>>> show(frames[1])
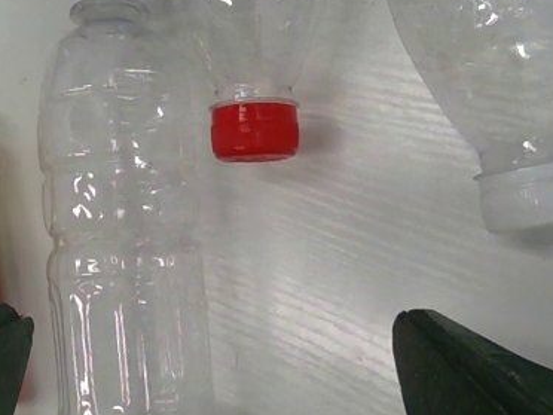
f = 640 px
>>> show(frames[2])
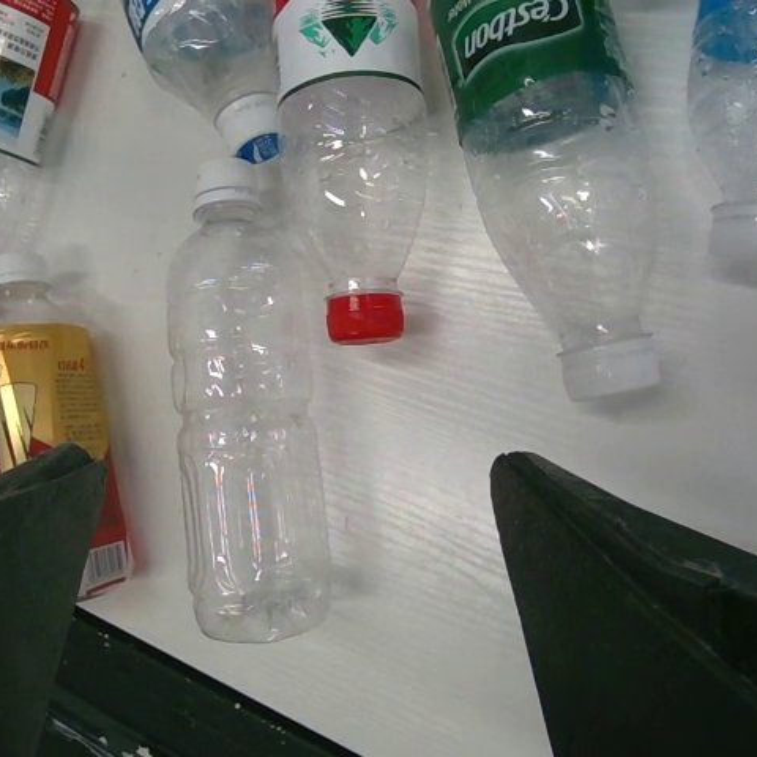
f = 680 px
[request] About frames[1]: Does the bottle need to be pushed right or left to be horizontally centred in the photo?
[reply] right
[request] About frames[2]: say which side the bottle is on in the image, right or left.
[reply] left
